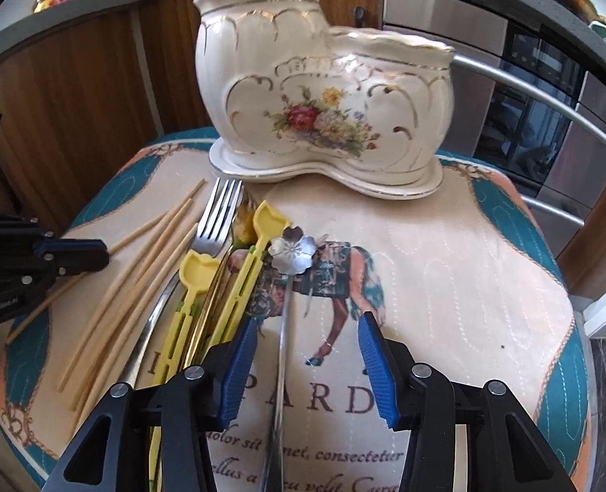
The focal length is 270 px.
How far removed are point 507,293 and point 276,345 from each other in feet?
0.472

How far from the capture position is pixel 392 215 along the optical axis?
6.98 inches

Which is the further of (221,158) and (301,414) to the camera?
(221,158)

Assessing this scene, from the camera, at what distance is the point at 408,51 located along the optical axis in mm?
100

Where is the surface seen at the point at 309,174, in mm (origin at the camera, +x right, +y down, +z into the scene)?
(5, -57, 208)

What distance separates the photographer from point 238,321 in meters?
0.125

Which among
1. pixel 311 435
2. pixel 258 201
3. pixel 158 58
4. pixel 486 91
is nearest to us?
pixel 311 435

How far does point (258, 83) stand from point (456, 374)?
0.184m

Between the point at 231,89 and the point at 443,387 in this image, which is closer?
the point at 443,387

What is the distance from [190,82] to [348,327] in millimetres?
543

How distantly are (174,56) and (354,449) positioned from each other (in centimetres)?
62.2

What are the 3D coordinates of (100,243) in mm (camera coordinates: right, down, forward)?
(-146, -3, 150)

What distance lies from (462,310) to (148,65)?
0.662 m

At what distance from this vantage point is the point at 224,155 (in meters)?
0.195

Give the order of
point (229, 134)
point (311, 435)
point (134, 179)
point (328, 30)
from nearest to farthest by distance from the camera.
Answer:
point (311, 435), point (328, 30), point (229, 134), point (134, 179)

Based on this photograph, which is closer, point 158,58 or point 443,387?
point 443,387

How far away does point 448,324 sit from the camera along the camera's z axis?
0.122 metres

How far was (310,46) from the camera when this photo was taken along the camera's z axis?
11.9 centimetres

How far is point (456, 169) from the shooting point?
217 mm

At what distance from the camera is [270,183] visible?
0.202 meters

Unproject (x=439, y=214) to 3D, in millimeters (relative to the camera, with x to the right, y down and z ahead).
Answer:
(100, -24, 177)

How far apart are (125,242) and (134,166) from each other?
11.6 centimetres

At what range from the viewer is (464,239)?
0.161m
